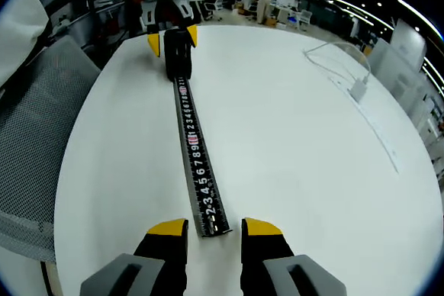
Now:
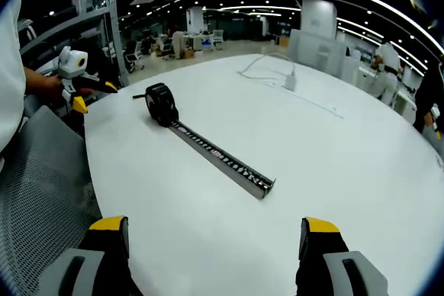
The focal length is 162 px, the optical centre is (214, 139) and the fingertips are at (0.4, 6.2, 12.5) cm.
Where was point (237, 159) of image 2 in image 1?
[210, 163]
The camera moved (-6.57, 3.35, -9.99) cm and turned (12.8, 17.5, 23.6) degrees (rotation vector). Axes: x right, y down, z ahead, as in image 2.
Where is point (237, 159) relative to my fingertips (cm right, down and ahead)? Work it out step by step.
Same point in image 1: (210, 163)
Lens distortion: small
Corrected for the turn = (210, 163) rotated by (-12.8, -17.5, -23.6) degrees = (177, 214)
Shift in x = 177 - 237 = -60 px
Pixels from centre = 177 - 214 = -37 px
Depth = (focal length * move right - pixels from centre * move ahead) / shift = (162 * (-6.57) - (-37) * (-9.99)) / (-60) = (-1064.34 - 369.63) / (-60) = -1433.97 / (-60) = 23.9 cm
Right of the camera ~ 3.4 cm
Down from the camera ~ 3.1 cm
From the fingertips = (right, down, depth) - fingertips = (3.4, 3.1, 23.9) - (0.4, 6.2, 12.5) = (3.0, -3.1, 11.4) cm
Between the fingers? no
